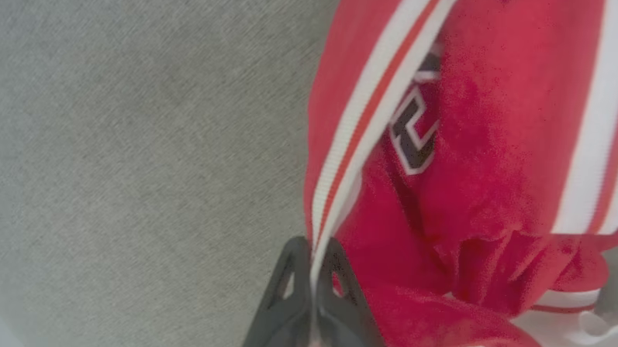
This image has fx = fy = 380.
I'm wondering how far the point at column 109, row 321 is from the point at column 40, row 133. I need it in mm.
141
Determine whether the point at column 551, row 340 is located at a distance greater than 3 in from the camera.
yes
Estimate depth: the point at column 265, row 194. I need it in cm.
21.1
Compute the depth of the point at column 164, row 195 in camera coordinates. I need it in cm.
22.9
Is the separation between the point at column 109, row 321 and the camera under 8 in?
no
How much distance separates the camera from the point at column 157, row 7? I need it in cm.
20.5
